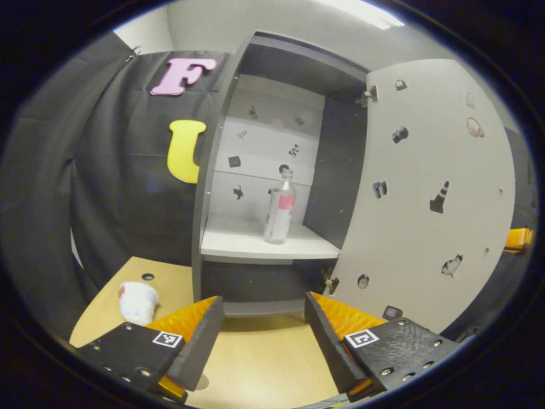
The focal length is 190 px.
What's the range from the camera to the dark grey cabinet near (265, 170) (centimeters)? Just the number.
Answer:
62.9
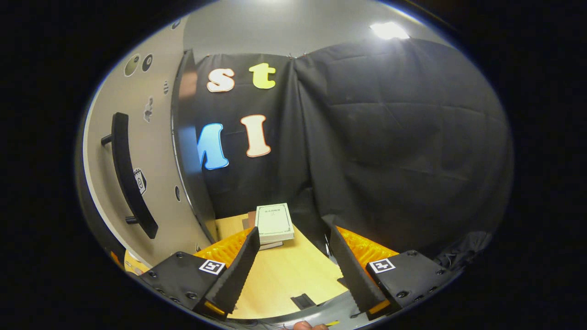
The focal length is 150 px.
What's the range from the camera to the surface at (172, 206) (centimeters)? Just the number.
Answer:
10.7
